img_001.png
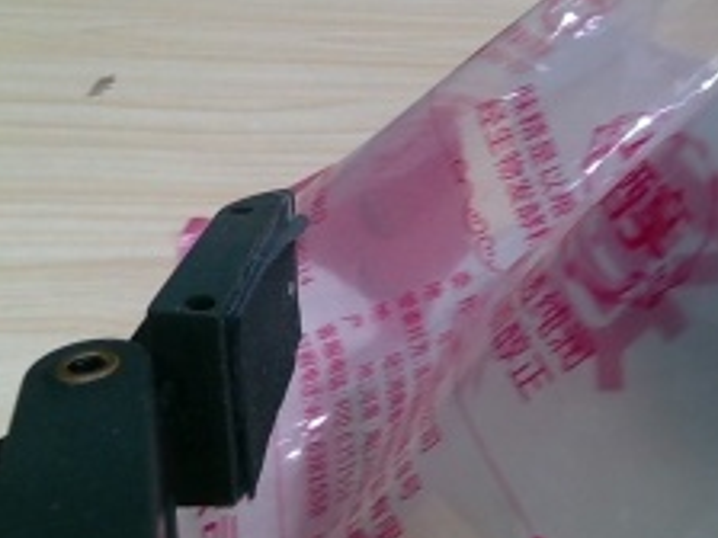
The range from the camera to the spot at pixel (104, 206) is 23.3cm.
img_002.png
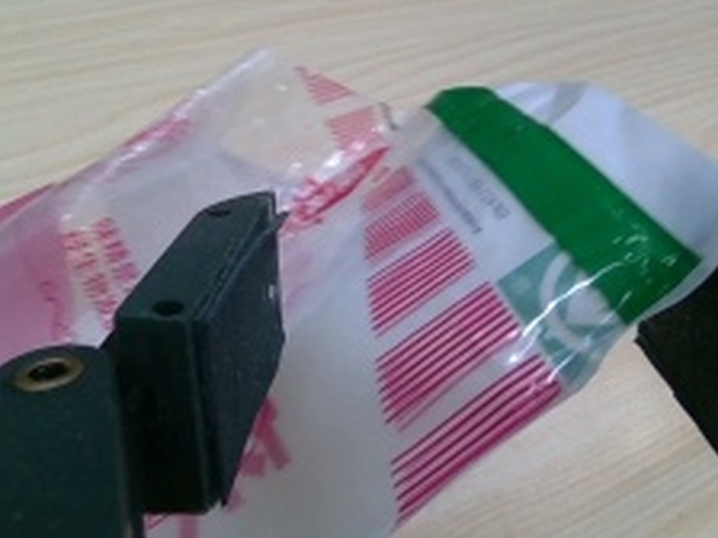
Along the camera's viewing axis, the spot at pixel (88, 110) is 29.4cm out.
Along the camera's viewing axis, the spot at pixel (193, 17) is 34.9cm out.
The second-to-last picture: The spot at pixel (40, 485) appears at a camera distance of 6.4cm.
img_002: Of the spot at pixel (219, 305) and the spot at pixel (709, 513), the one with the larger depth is the spot at pixel (709, 513).
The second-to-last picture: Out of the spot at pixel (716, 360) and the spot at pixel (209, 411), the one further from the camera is the spot at pixel (209, 411).
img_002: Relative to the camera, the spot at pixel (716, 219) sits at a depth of 7.7cm.
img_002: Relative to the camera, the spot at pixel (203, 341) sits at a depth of 7.6cm.
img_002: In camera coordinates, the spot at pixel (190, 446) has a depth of 7.8cm.
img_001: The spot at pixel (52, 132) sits 25.3cm from the camera.
